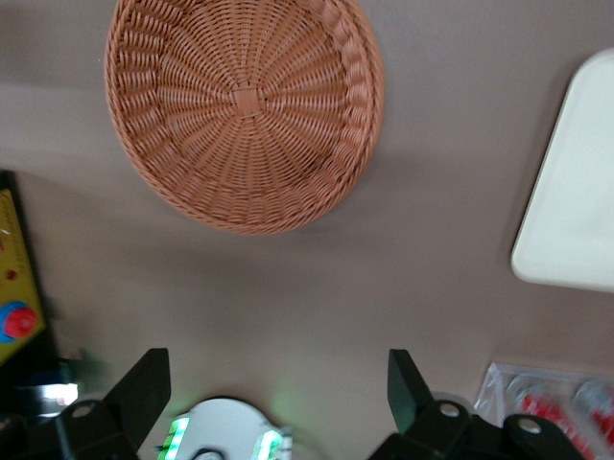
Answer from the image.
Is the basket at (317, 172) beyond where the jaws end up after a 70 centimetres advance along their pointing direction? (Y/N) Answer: N.
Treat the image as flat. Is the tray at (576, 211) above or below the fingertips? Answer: Above.
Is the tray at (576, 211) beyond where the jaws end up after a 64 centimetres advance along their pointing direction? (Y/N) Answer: N.
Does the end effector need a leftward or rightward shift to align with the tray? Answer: Right.
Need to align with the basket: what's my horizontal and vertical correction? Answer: Right: 2.3 centimetres, up: 7.8 centimetres.
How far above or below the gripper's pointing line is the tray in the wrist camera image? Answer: Up: 3.3 centimetres.
